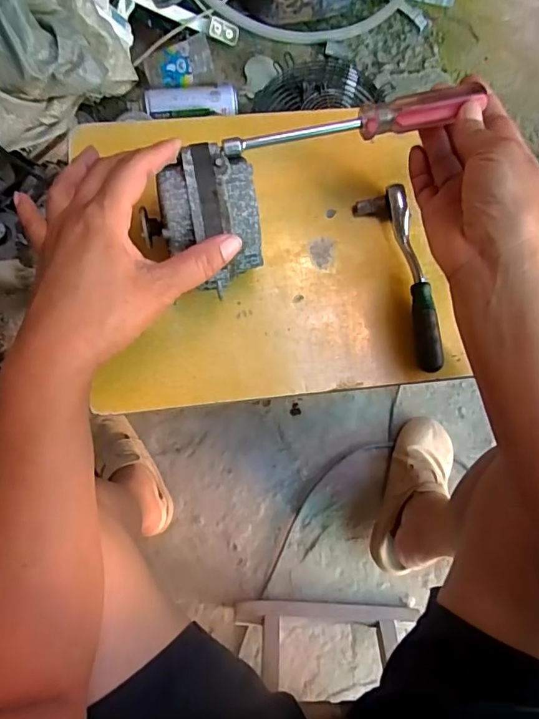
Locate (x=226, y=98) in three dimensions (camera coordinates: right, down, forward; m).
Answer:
(-0.070, -0.429, 0.819)

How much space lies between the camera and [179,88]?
0.835 m

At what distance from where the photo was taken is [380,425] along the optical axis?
33.28 inches

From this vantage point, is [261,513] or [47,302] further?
[261,513]

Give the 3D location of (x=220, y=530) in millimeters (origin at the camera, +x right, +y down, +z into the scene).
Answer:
(-78, 273, 797)

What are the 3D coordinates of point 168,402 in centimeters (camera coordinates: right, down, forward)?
(-7.8, 3.3, 38.8)

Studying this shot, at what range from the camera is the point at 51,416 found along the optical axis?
0.265m

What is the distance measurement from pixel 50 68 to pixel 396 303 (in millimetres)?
531

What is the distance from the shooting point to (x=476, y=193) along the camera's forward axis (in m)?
0.291

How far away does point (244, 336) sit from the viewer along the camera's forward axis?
39.7cm

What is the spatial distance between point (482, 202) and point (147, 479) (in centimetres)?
59.8

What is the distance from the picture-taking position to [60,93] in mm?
648

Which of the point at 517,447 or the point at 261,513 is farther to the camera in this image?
the point at 261,513

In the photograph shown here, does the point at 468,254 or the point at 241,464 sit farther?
the point at 241,464

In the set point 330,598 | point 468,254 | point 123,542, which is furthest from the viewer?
point 330,598

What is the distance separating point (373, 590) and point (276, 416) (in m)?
0.318

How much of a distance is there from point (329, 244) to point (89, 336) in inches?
8.56

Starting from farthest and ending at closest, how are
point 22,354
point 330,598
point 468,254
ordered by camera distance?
point 330,598 → point 468,254 → point 22,354

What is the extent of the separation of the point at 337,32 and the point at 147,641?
984 millimetres

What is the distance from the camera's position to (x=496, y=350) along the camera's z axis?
0.297m

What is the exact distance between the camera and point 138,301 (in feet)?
0.936

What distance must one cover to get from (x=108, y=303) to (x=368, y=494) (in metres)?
0.663

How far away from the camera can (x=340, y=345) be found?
0.401 m
